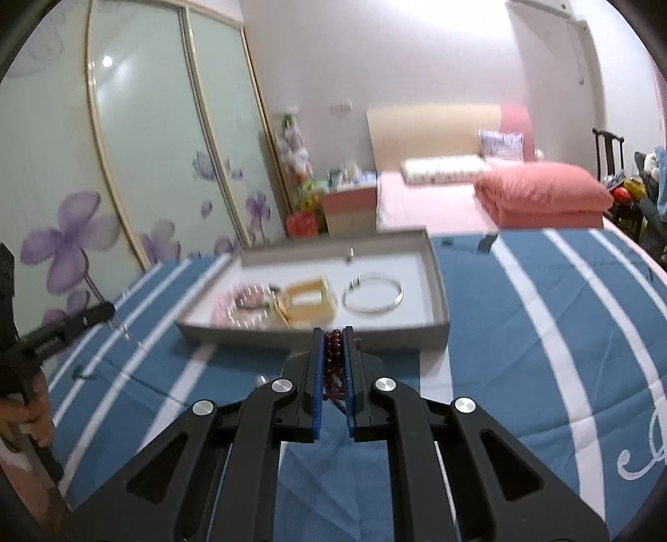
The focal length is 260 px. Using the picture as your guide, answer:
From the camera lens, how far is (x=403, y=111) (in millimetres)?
1745

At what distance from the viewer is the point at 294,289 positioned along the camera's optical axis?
0.319 m

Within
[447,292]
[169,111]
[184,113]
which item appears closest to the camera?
[447,292]

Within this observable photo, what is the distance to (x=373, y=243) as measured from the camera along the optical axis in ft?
1.296

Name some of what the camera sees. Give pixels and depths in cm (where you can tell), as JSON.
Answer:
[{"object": "grey tray", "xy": [438, 288]}, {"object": "blue striped desk", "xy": [521, 334], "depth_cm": 20.3}, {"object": "silver bangle", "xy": [372, 293]}, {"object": "dark red bead bracelet", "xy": [334, 359]}]

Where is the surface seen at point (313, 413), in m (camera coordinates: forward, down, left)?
(0.067, 0.042, 0.006)

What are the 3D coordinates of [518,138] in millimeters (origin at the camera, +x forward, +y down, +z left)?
(1524, -1107, -1555)

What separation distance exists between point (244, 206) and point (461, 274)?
66.22 inches

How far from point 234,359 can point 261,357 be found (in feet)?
0.116

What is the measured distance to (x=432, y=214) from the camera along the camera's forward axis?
1.231 meters

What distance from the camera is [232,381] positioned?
0.781ft

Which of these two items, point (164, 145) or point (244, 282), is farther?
point (164, 145)

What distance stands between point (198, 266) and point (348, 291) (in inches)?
14.93

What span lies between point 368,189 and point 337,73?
42.65 inches

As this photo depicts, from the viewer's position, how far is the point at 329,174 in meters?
2.114

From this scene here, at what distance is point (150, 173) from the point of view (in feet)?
3.105

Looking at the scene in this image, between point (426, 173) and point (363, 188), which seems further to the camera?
point (363, 188)

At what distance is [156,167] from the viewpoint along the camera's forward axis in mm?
981
